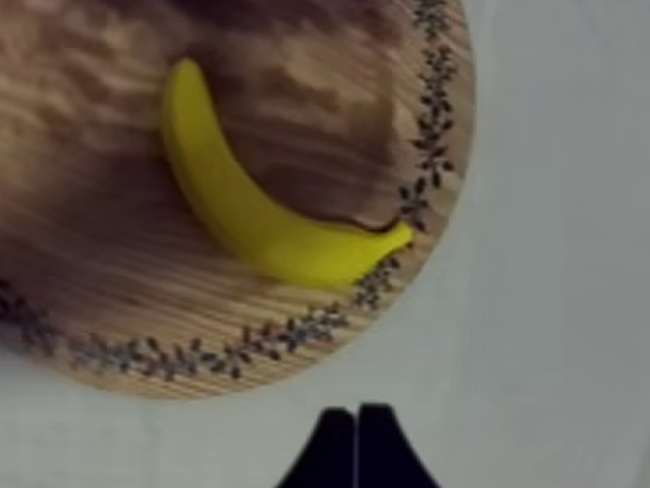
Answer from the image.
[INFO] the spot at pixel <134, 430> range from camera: 0.355 m
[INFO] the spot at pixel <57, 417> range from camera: 0.342 m
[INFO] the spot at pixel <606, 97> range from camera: 0.397 m
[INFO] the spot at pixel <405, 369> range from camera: 0.394 m
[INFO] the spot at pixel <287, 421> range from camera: 0.380 m
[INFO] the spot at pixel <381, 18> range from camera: 0.345 m
